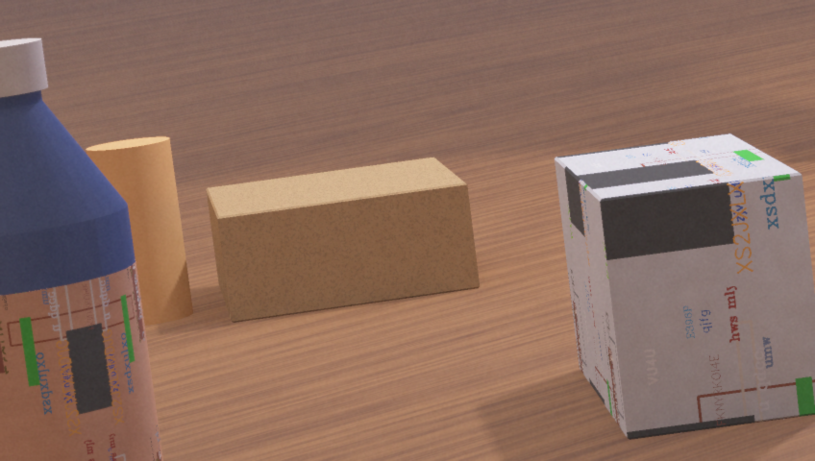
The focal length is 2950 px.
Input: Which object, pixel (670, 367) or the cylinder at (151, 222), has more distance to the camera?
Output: cylinder at (151, 222)
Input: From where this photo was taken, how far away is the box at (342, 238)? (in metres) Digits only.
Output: 1.26
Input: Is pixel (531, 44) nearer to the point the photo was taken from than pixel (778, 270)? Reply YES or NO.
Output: NO.
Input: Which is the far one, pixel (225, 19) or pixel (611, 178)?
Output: pixel (225, 19)
